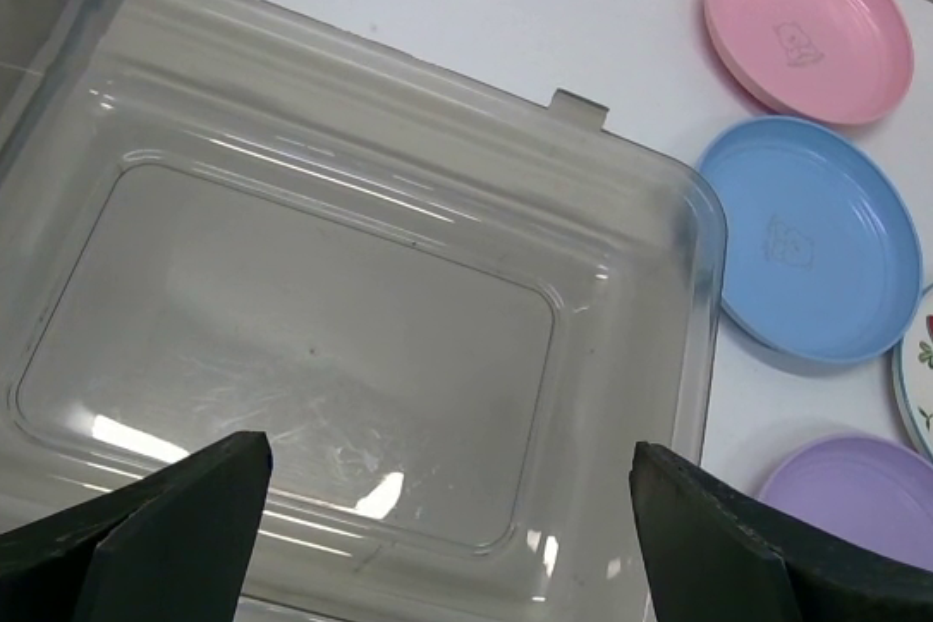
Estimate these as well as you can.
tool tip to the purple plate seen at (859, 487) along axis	16cm.
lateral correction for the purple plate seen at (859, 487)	Right.
